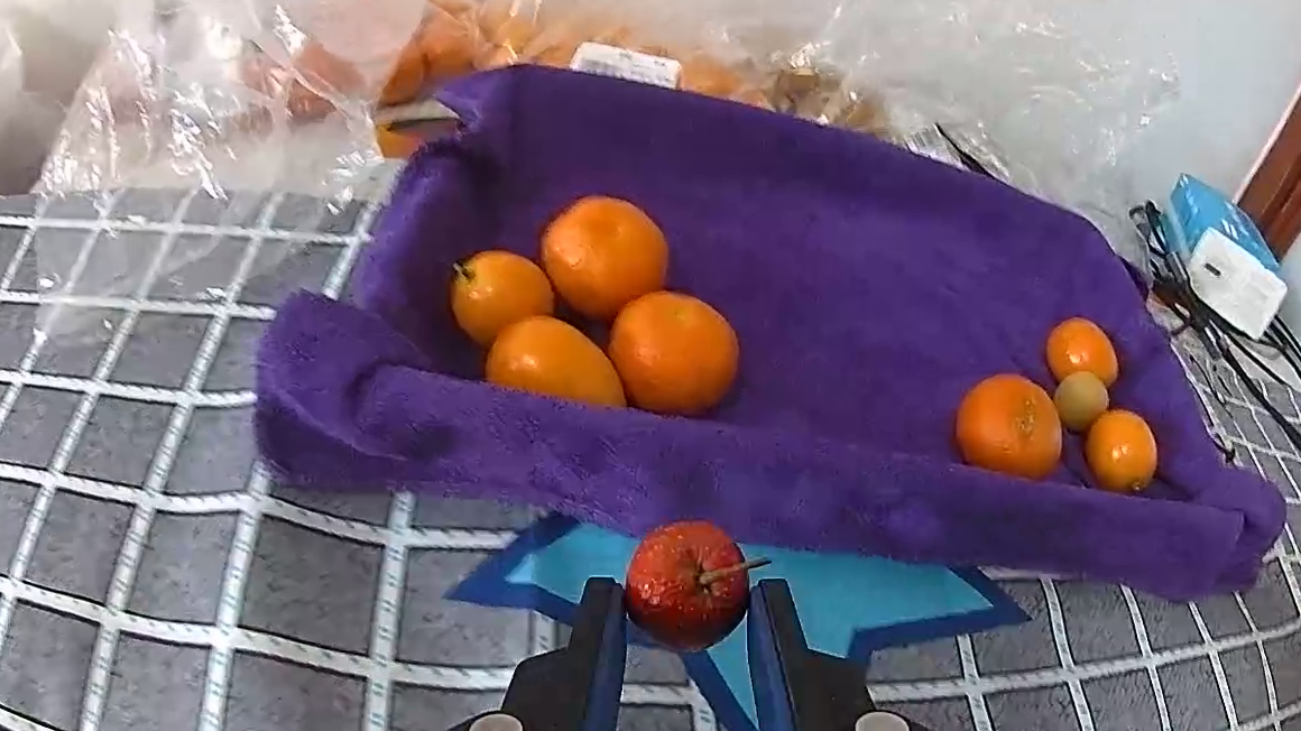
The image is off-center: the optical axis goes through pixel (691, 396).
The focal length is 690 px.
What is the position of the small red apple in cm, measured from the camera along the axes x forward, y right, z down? (11.2, 0.0, 2.5)
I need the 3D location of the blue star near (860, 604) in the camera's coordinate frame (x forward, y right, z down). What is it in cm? (19.6, 5.2, 5.3)
